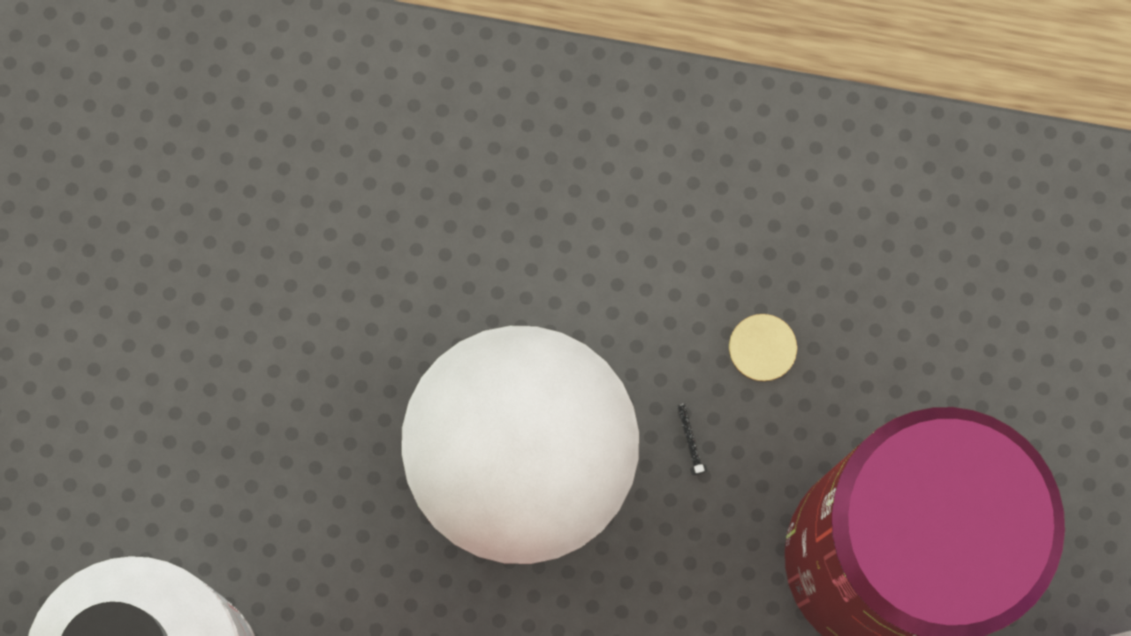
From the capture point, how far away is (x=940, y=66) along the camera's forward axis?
1.83m

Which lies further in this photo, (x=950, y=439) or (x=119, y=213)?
(x=119, y=213)

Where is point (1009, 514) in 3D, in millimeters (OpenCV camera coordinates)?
(124, 55, 729)

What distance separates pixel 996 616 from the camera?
724 mm

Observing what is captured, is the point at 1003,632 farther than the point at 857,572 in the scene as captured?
Yes

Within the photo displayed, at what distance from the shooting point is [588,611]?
2.761ft

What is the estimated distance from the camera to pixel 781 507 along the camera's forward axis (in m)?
0.85

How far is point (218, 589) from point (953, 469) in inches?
9.85

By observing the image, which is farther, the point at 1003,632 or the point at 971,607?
the point at 1003,632

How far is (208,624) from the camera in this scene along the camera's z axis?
29.05 inches

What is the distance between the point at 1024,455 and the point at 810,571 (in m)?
0.09

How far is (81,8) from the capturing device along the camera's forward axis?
87.1 cm

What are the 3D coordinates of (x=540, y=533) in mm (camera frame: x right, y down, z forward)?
(-8, 65, 787)

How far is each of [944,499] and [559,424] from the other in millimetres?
120

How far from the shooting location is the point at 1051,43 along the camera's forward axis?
1833mm

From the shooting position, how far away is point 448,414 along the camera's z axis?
0.79m

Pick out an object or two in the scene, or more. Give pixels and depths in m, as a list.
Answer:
- coin (762,347): 0.857 m
- can (927,531): 0.727 m
